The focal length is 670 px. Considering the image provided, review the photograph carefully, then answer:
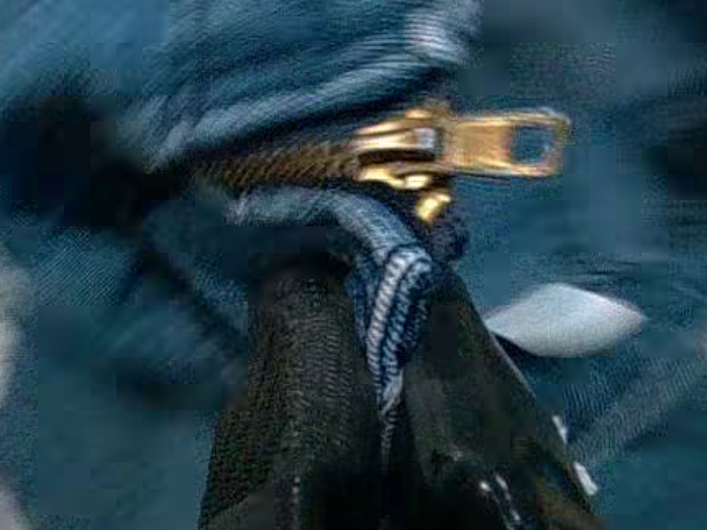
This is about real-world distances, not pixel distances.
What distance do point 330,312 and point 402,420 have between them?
13 millimetres

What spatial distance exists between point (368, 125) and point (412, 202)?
0.01 meters

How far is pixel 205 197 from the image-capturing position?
0.09 metres

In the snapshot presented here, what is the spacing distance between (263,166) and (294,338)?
0.086 ft

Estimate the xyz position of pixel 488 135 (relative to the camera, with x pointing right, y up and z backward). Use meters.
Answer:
(0.014, 0.014, -0.071)

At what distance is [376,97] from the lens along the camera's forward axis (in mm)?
81

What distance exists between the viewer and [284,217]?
79 mm

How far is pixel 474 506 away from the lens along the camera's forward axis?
0.06m

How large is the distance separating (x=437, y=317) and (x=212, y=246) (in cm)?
3.7

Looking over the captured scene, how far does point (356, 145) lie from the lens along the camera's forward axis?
2.98 inches

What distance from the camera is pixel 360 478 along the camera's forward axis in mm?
62

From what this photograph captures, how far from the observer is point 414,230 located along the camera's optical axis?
69mm

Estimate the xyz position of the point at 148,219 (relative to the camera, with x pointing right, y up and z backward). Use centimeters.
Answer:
(-3.2, 0.7, -10.2)

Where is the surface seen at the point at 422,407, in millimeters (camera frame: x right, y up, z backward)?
(6, -13, -62)

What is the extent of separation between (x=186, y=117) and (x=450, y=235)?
0.04 m

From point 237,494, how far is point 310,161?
3.9cm

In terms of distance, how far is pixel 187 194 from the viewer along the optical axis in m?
0.09

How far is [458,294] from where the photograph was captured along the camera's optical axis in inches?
2.79
